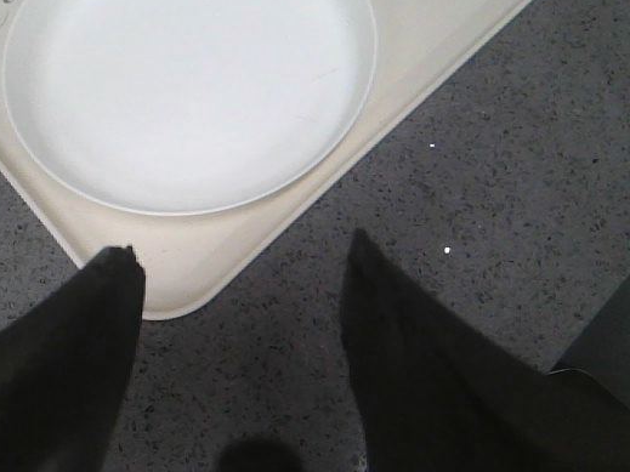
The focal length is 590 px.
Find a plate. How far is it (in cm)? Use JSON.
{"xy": [191, 53], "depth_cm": 31.1}
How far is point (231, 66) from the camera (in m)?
0.305
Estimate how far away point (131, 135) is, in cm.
29.2
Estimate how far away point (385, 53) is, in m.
0.303
